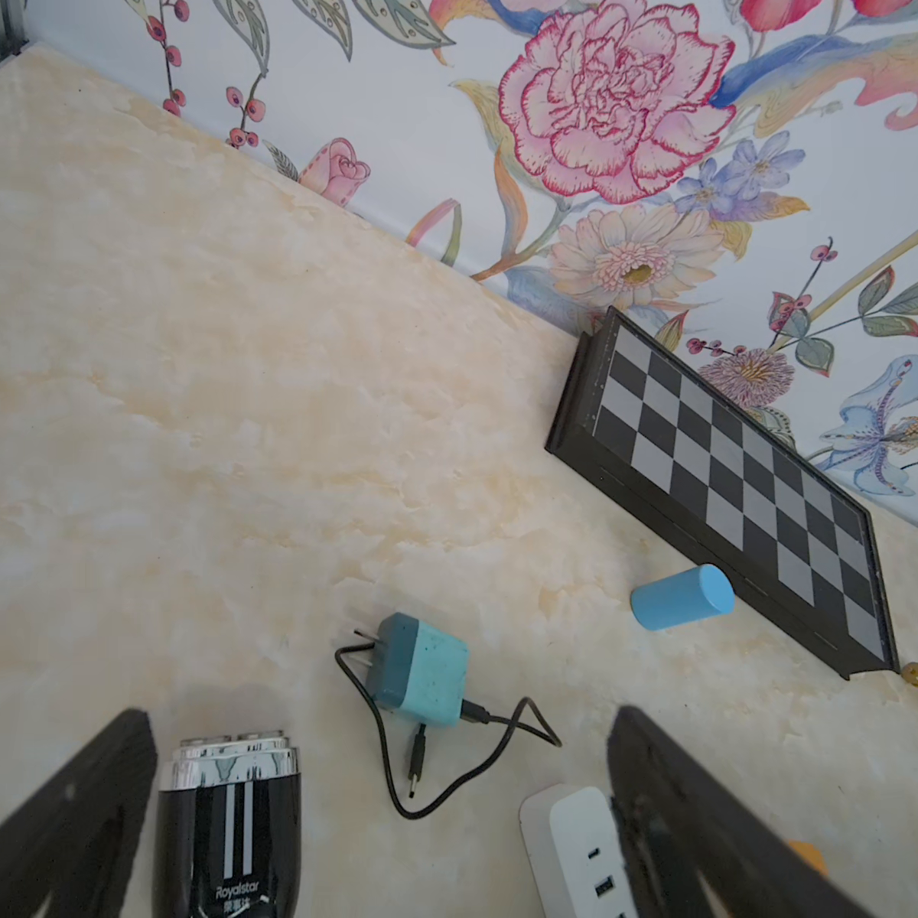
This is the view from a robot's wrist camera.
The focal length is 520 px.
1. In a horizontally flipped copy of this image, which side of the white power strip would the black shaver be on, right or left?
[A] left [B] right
B
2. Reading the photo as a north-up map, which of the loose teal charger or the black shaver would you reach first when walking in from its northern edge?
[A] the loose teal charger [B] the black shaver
A
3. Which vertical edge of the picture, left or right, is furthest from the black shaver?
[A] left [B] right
B
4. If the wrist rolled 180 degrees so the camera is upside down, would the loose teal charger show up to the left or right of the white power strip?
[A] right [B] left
A
